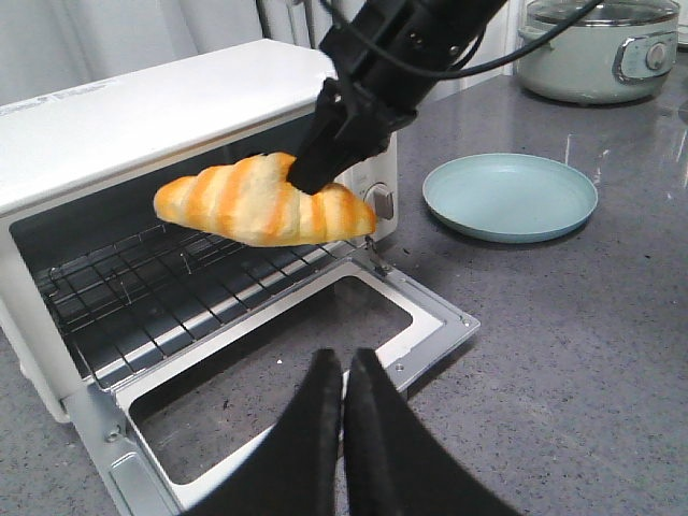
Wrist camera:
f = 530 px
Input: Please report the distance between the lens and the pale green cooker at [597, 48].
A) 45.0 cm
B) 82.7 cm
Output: B
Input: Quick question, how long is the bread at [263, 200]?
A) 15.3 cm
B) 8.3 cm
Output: A
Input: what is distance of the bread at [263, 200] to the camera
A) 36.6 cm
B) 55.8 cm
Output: A
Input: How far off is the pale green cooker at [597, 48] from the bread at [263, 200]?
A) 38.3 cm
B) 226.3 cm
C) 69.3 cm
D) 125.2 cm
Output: C
